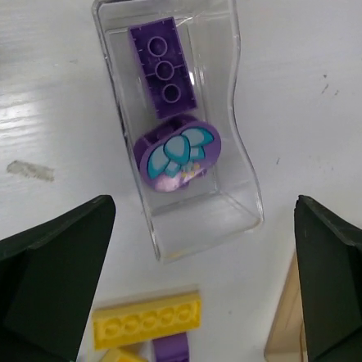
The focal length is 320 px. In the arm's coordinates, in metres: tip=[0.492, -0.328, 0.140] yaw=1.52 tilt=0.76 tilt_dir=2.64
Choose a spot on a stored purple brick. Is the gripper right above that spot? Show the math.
Stored purple brick: pixel (162, 71)
Spot straight below the gripper: (155, 170)
Gap right in the picture ≈ 0.009 m
Gap up in the picture ≈ 0.066 m
Picture right, in the arm's axes = (cos(yaw), sin(yaw)) = (cos(1.52), sin(1.52)) = (0.051, 0.999)
Picture up, in the arm's axes = (-sin(yaw), cos(yaw)) = (-0.999, 0.051)
Move = gap right × picture right + gap up × picture up = 0.009 × (0.051, 0.999) + 0.066 × (-0.999, 0.051) = (-0.065, 0.012) m
Target = tip + move = (0.492, -0.328) + (-0.065, 0.012) = (0.427, -0.316) m
Length of the move = √((-0.065)² + 0.012²) = 0.066 m
Lined up (within 0.02 m)? 0.066 ≥ 0.02, so no
